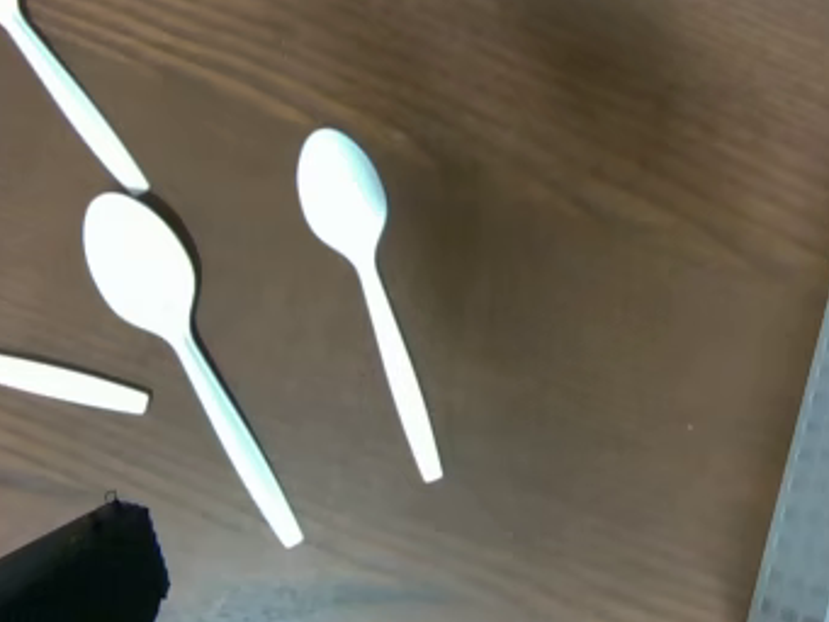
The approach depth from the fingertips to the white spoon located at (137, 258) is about 23.7 centimeters.
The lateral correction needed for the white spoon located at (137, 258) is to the left.
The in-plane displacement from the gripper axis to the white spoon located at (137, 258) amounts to 16.5 centimeters to the left and 7.3 centimeters down.
